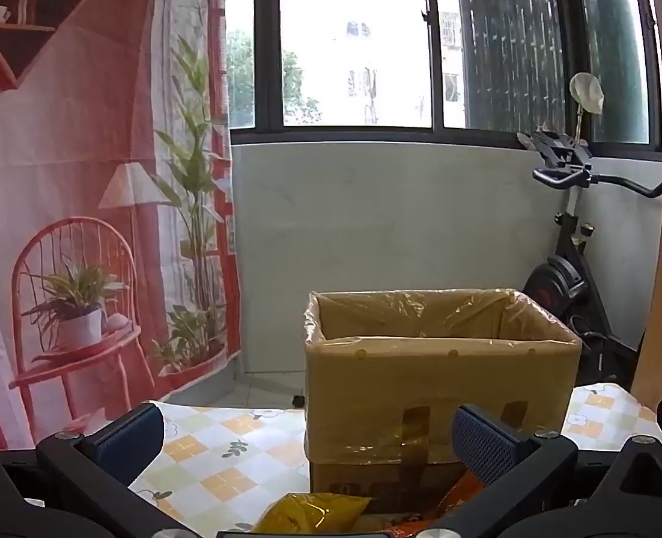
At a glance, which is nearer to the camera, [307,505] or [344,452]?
[307,505]

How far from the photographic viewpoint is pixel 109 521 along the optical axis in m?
0.060

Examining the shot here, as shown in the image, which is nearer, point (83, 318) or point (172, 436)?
point (172, 436)

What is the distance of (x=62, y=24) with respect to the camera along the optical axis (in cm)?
84.0

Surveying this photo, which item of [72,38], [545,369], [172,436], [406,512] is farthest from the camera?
[72,38]

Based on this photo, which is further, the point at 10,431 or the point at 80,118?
the point at 80,118

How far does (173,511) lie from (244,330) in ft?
4.740

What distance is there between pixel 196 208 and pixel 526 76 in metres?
1.639

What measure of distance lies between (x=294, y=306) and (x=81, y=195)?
3.515ft

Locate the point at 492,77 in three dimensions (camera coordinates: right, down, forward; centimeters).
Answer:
(76.9, -91.1, 189.7)

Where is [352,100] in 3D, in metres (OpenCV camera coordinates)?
(0.098, -0.733, 1.868)

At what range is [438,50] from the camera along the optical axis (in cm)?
182.1

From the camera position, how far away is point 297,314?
189.5 cm

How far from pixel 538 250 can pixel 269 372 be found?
1.323m

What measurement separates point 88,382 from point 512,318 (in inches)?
39.88

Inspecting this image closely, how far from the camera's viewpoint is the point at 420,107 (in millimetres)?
1891

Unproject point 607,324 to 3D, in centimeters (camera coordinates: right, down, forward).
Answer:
(91.7, 16.5, 128.1)

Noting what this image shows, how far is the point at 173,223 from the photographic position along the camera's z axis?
1.314 m

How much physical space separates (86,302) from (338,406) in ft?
2.826

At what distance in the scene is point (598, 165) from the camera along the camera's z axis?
1595 millimetres

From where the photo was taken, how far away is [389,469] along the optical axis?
1.466 feet

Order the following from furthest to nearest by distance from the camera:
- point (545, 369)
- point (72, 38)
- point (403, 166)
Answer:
point (403, 166)
point (72, 38)
point (545, 369)

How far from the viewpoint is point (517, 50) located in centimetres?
186.7
